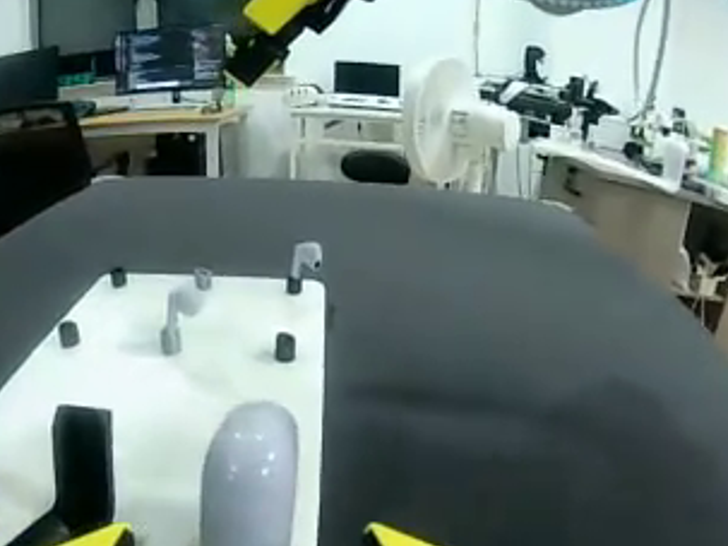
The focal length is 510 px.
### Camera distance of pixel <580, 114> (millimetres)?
The camera is 1722 mm from pixel <580, 114>.

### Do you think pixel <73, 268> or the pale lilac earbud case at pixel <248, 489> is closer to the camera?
The pale lilac earbud case at pixel <248, 489> is in front.

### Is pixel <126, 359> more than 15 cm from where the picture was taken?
yes

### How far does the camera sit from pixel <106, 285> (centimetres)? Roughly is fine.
About 32 cm from the camera.

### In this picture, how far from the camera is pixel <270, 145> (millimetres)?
Looks like 2693 mm.

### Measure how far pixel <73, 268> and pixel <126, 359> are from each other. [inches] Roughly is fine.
They're about 7 in apart.

